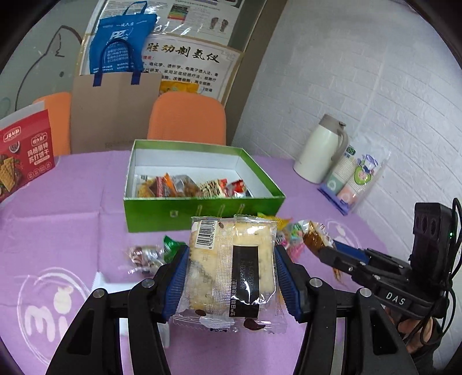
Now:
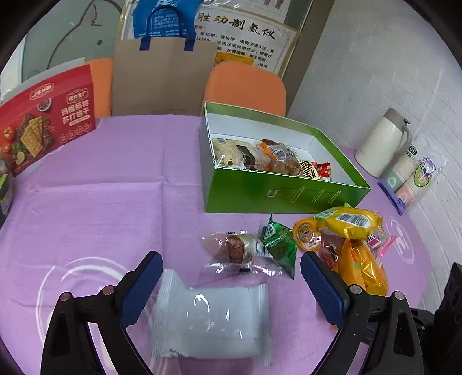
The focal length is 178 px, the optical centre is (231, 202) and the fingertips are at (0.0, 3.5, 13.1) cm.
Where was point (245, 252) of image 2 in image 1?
[144, 258]
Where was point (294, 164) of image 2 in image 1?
[194, 189]
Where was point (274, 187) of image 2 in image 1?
[174, 209]
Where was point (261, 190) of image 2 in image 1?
[164, 212]
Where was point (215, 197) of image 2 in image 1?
[132, 221]
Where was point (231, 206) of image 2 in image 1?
[146, 227]
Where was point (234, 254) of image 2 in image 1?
[135, 261]
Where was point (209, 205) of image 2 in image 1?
[129, 227]
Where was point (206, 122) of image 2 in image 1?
[128, 161]
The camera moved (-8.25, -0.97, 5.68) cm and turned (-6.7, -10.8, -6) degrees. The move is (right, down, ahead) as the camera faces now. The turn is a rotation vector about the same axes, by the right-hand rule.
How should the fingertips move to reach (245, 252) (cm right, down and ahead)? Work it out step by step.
Match in image 1: (144, 258)
Lens distortion: too large to triangulate
Depth by eye ≈ 14.8 cm
Right of the camera ≈ 1.1 cm
Down from the camera ≈ 4.3 cm
Offset = (right, down, depth) - fingertips = (1.1, 4.3, 14.8) - (0.0, 3.5, 13.1) = (1.1, 0.8, 1.7) cm
Between the fingers? maybe
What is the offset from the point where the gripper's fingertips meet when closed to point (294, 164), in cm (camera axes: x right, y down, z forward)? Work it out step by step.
Match in image 1: (194, 189)
Lens distortion: too large to triangulate
Depth by eye ≈ 21.7 cm
Right of the camera ≈ 8.1 cm
Down from the camera ≈ -4.9 cm
Offset = (right, down, depth) - fingertips = (8.1, -4.9, 21.7) - (0.0, 3.5, 13.1) = (8.1, -8.4, 8.6) cm
Between the fingers? no
